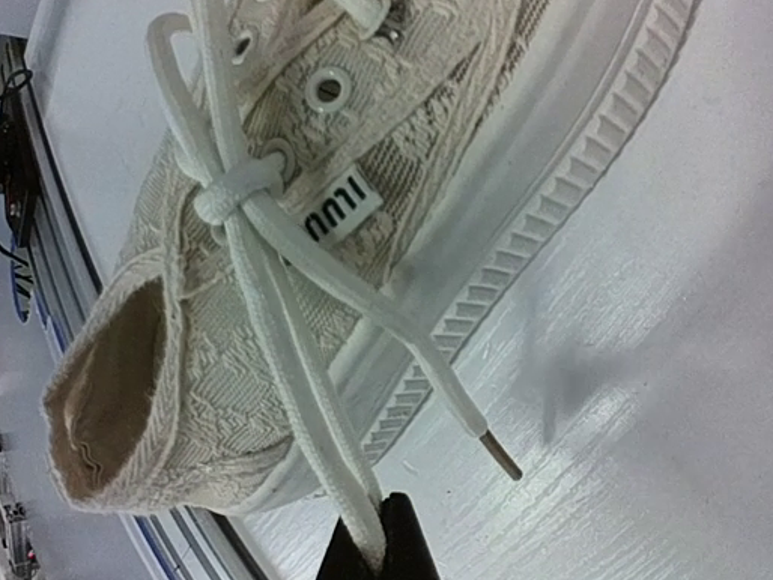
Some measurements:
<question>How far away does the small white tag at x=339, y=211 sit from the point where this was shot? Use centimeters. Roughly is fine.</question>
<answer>9 cm</answer>
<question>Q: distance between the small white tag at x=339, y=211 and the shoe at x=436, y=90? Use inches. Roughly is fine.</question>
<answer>1 in</answer>
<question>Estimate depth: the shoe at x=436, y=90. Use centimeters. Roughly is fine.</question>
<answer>8 cm</answer>
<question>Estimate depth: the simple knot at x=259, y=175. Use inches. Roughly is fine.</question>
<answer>3 in</answer>
